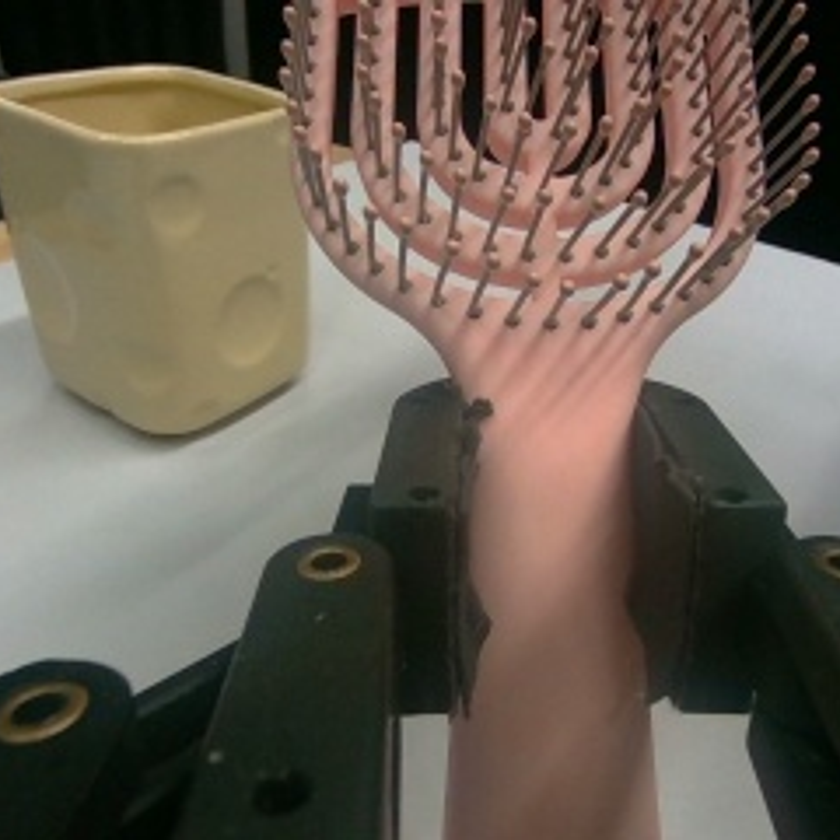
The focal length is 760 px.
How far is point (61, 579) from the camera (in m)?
0.222
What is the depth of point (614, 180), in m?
0.100
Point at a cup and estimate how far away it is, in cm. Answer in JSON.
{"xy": [134, 148], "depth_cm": 21.2}
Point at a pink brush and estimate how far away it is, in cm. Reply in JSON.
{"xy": [505, 239], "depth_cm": 10.0}
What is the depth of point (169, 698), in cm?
6.6
